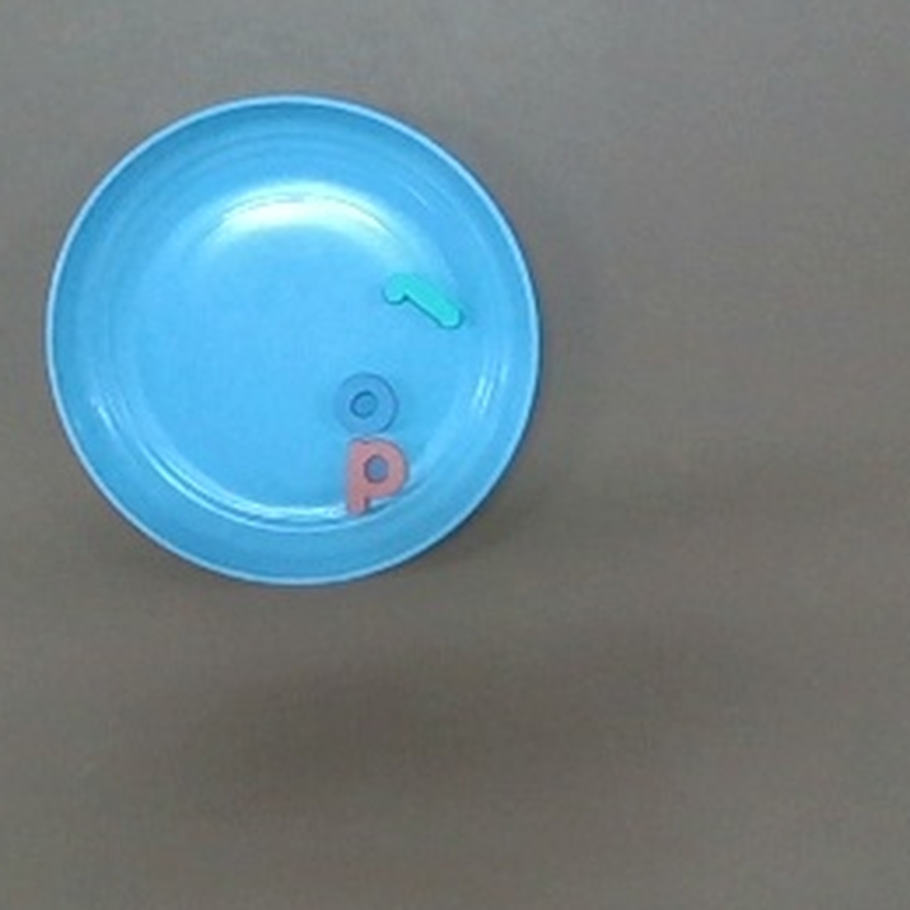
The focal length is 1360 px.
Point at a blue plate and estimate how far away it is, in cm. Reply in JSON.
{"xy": [292, 309], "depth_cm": 56.3}
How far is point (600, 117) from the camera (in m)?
0.558
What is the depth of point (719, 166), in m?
0.563
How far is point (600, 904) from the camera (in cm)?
61.8
